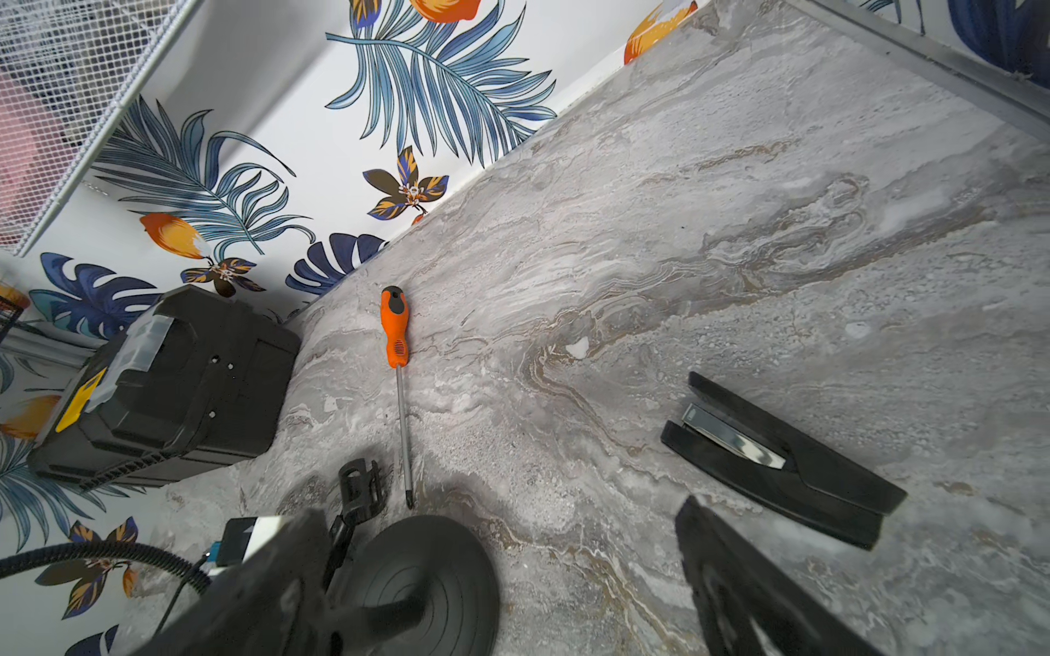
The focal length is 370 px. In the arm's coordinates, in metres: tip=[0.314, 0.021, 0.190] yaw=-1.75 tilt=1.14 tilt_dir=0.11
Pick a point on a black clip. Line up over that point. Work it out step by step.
Black clip: at (783, 459)
Going straight down, the gripper lands at: (670, 563)
Error right in the image: about 0.073 m
Error up in the image: about 0.042 m
Image right, in the arm's axes = (cos(yaw), sin(yaw)) = (cos(-1.75), sin(-1.75)) = (-0.178, -0.984)
Image up, in the arm's axes = (-sin(yaw), cos(yaw)) = (0.984, -0.178)
Move = error right * image right + error up * image up = 0.073 * (-0.178, -0.984) + 0.042 * (0.984, -0.178) = (0.028, -0.079) m
Target = tip + move = (0.314, 0.021) + (0.028, -0.079) = (0.342, -0.058) m
Length of the move = sqrt(0.028^2 + (-0.079)^2) = 0.084 m
Lined up before the move (within 0.02 m)? 0.084 >= 0.02, so no
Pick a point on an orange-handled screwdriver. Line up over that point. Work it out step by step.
Orange-handled screwdriver: at (394, 328)
Going straight down, the gripper lands at: (670, 563)
Error right in the image: about -0.267 m
Error up in the image: about 0.233 m
Image right, in the arm's axes = (cos(yaw), sin(yaw)) = (cos(-1.75), sin(-1.75)) = (-0.178, -0.984)
Image up, in the arm's axes = (-sin(yaw), cos(yaw)) = (0.984, -0.178)
Move = error right * image right + error up * image up = -0.267 * (-0.178, -0.984) + 0.233 * (0.984, -0.178) = (0.277, 0.221) m
Target = tip + move = (0.314, 0.021) + (0.277, 0.221) = (0.591, 0.242) m
Length of the move = sqrt(0.277^2 + 0.221^2) = 0.354 m
Lined up before the move (within 0.02 m)? 0.354 >= 0.02, so no
